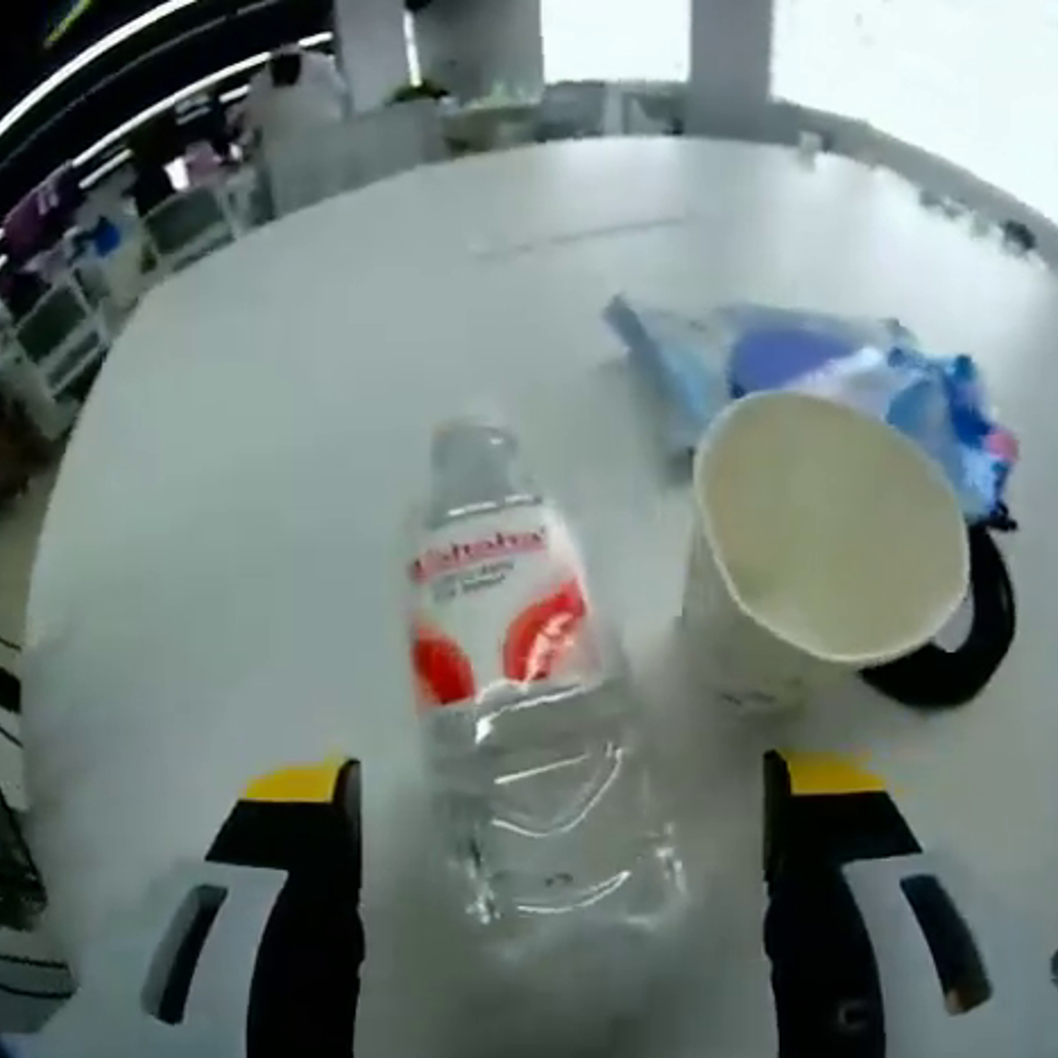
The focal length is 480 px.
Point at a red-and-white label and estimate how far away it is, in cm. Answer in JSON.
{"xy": [497, 612], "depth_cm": 10.6}
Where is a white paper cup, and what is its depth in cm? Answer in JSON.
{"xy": [830, 549], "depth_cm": 12.7}
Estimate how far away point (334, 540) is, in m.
0.193
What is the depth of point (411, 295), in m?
0.312
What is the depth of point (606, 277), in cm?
30.5
